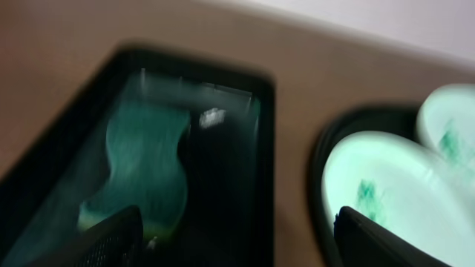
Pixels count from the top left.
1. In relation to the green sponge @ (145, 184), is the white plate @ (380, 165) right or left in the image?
right
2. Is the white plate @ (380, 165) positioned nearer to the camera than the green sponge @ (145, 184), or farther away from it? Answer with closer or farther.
farther
